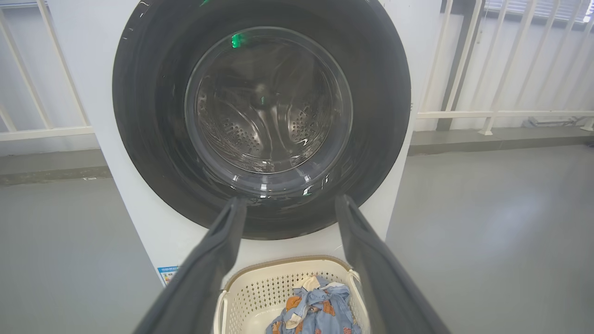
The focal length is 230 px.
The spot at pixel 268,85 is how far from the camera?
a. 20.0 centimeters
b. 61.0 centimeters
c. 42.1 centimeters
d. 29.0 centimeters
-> c. 42.1 centimeters
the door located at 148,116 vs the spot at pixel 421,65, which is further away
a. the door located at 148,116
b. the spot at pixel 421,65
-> b. the spot at pixel 421,65
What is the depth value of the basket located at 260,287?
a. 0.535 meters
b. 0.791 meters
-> a. 0.535 meters
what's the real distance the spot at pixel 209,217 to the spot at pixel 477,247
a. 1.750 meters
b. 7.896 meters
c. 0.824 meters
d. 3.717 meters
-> c. 0.824 meters
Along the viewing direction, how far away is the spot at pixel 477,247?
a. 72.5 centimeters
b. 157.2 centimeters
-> a. 72.5 centimeters
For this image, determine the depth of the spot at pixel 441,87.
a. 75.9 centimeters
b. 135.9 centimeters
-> b. 135.9 centimeters
